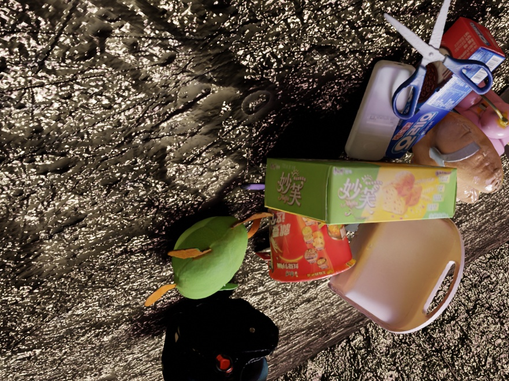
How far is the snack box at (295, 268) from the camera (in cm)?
97.4
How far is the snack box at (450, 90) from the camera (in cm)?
69.4
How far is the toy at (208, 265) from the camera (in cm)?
79.1
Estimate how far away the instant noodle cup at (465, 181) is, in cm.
91.8
